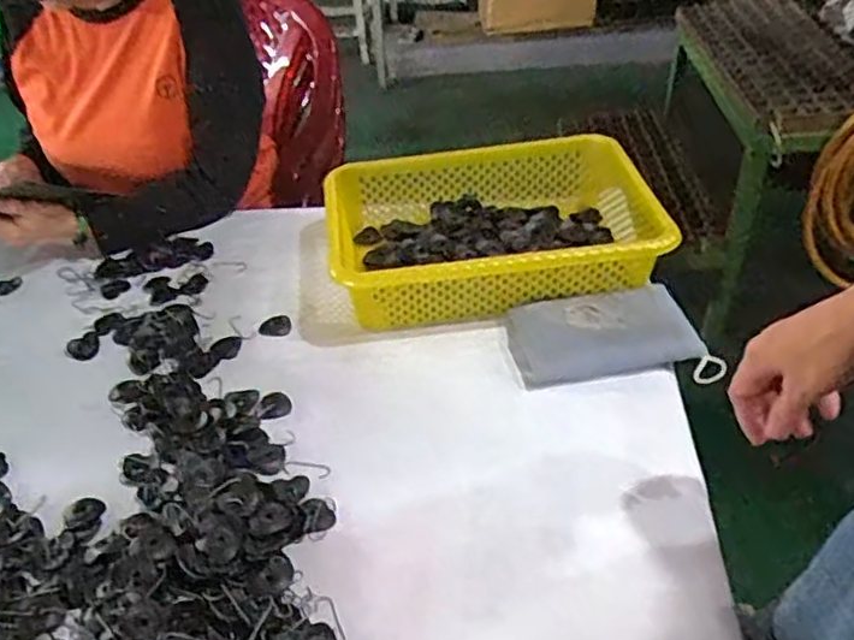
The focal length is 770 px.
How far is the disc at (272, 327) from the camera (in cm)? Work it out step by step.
Endpoints: (258, 327), (292, 327)
Actual span: about 3.8 cm
Span in pixels = 292 - 258 = 34 px
Depth = focal length * actual span / span in pixels = 770 * 3.8 / 34 = 86.1 cm
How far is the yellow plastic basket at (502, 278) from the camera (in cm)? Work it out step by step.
Endpoints: (327, 265), (675, 221)
Actual span: about 40.0 cm
Span in pixels = sqrt((675 - 327)^2 + (265 - 221)^2) = 351 px
Depth = focal length * actual span / span in pixels = 770 * 40.0 / 351 = 87.7 cm
